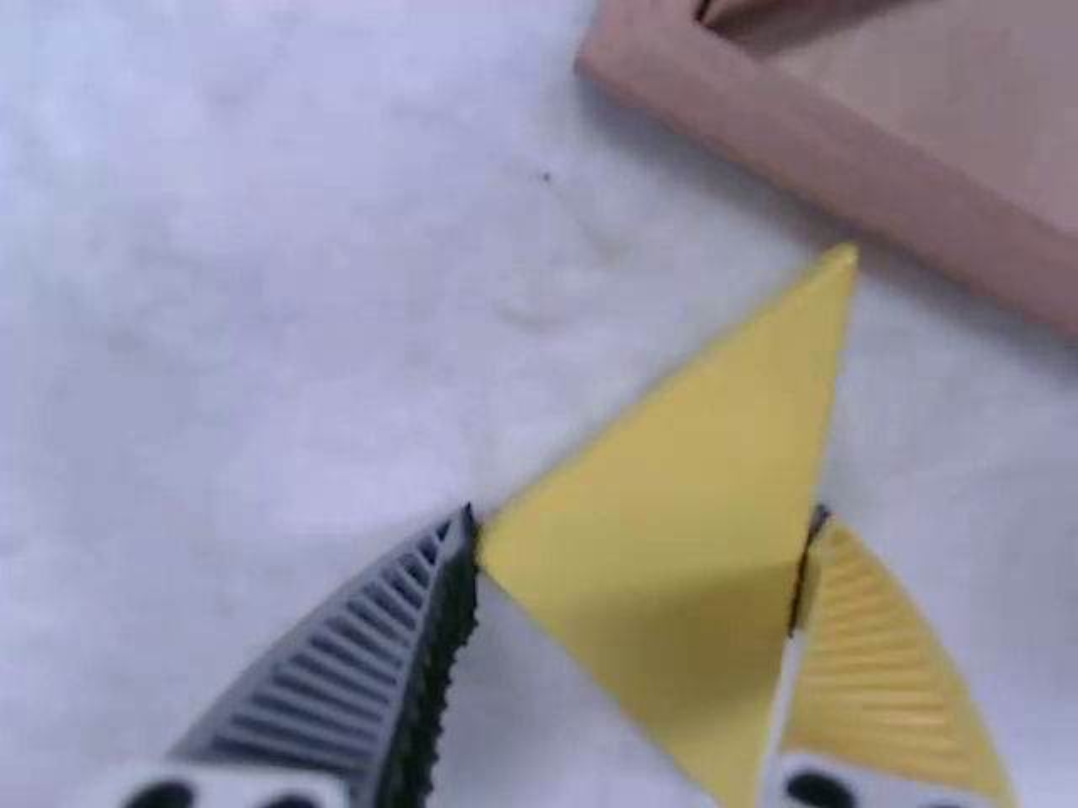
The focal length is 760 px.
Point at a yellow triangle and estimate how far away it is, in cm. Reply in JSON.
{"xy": [652, 551], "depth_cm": 10.9}
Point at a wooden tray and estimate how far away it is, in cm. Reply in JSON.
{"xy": [918, 116], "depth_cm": 9.0}
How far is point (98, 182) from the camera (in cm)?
9.9
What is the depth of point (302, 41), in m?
0.09
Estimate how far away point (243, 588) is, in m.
0.12
